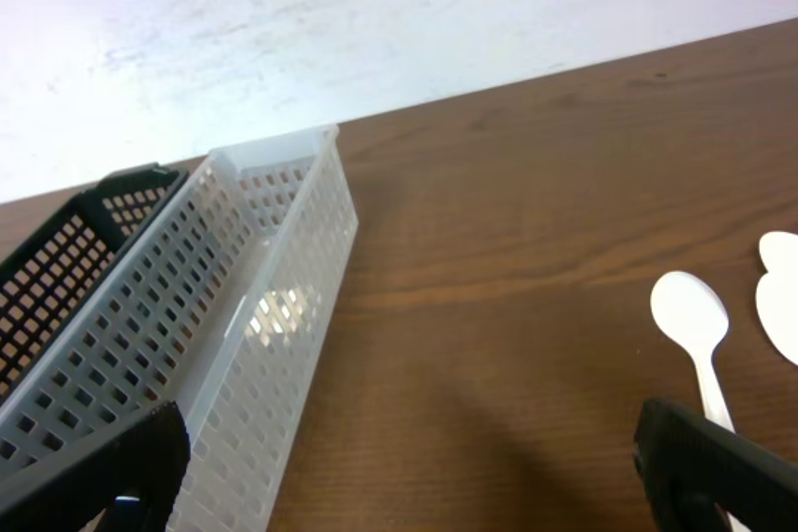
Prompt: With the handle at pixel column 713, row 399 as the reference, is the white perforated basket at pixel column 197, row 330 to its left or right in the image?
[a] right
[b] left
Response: b

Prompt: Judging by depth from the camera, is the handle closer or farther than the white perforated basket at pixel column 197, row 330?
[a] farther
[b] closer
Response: b

